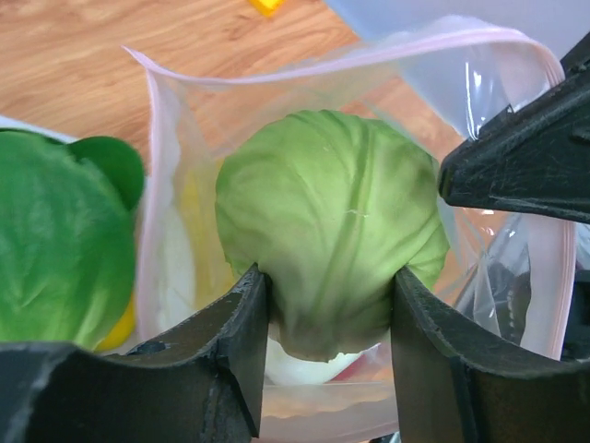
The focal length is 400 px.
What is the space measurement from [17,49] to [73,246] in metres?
0.319

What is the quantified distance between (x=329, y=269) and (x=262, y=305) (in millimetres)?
26

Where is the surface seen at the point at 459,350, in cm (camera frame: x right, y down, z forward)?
(3.1, 2.4, 7.1)

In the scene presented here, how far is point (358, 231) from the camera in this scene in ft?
0.400

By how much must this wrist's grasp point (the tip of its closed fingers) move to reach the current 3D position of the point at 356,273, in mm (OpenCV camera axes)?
(4, -3, -26)

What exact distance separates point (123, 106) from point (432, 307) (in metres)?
0.413

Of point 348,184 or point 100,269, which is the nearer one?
point 348,184

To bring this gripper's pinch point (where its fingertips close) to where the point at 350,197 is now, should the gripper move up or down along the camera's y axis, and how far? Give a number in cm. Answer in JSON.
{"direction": "up", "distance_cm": 2.6}

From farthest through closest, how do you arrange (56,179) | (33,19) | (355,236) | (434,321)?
1. (33,19)
2. (56,179)
3. (355,236)
4. (434,321)

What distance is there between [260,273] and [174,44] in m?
0.430

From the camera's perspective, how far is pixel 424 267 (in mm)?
133

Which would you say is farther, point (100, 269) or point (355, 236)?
point (100, 269)

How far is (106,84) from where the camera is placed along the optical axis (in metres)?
0.429

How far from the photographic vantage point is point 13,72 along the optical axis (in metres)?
0.405

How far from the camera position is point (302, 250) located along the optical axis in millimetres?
123

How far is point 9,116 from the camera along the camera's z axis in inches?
15.26

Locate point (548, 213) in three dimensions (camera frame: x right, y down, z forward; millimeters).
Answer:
(74, -2, 108)

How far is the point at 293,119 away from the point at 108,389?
0.378 ft

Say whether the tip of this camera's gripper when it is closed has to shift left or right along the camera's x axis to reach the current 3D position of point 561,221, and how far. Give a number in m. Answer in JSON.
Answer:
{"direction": "right", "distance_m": 0.071}

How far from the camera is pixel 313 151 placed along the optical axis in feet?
0.428

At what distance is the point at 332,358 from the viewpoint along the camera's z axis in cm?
13.8

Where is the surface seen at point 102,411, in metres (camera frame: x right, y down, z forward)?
(-0.019, 0.019, 0.041)

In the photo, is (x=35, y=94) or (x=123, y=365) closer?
(x=123, y=365)

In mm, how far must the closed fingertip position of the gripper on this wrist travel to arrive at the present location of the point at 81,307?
149

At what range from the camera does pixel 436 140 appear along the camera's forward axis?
0.552 meters

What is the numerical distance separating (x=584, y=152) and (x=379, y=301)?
7.3cm

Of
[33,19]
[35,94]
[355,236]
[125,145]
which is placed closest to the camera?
[355,236]
